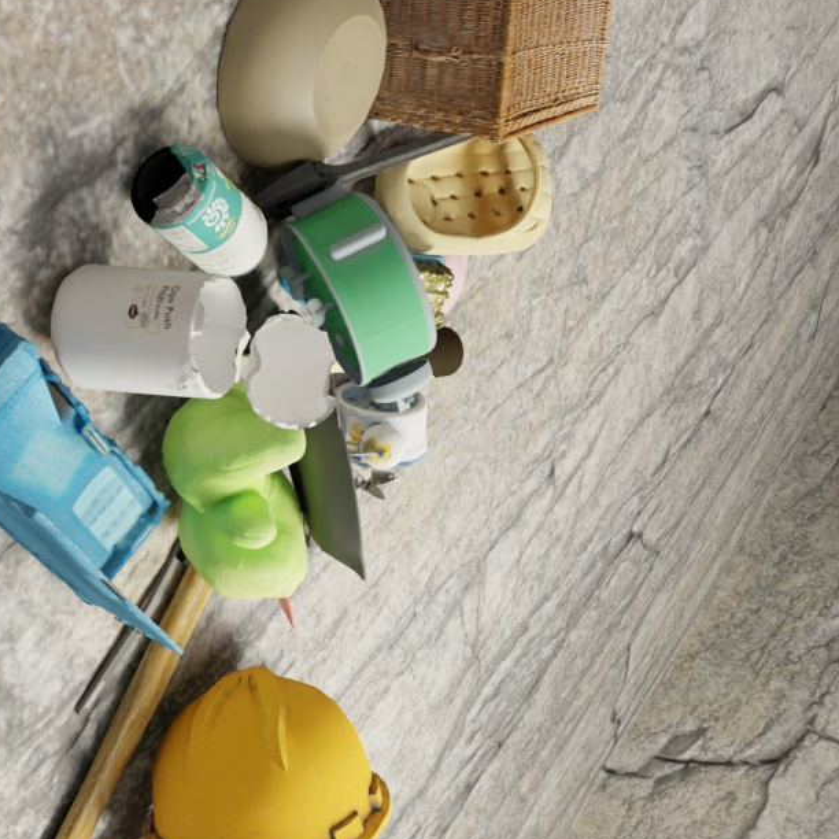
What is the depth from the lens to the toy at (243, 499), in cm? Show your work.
Opposite edges: (236, 384), (239, 598)
Actual size parallel to the image plane ≈ 15.4 cm
Apparent size = √((239 - 236)² + (598 - 384)²) = 214 px
Focal length ≈ 1260 px
Distance from the camera = focal length × actual size / apparent size = 1260 × 15.4 / 214 = 90.7 cm
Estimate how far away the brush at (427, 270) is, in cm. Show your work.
Opposite edges: (278, 279), (460, 292)
Actual size parallel to the image plane ≈ 14.1 cm
Apparent size = √((460 - 278)² + (292 - 279)²) = 182 px
Distance from the camera = focal length × actual size / apparent size = 1260 × 14.1 / 182 = 97.6 cm
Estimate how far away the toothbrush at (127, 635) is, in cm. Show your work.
Opposite edges: (183, 554), (81, 715)
Actual size parallel to the image plane ≈ 14.6 cm
Apparent size = √((183 - 81)² + (715 - 554)²) = 191 px
Distance from the camera = focal length × actual size / apparent size = 1260 × 14.6 / 191 = 96.3 cm
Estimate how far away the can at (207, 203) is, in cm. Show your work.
Opposite edges: (143, 161), (260, 261)
Actual size parallel to the image plane ≈ 9.7 cm
Apparent size = √((260 - 143)² + (261 - 161)²) = 154 px
Distance from the camera = focal length × actual size / apparent size = 1260 × 9.7 / 154 = 79.4 cm
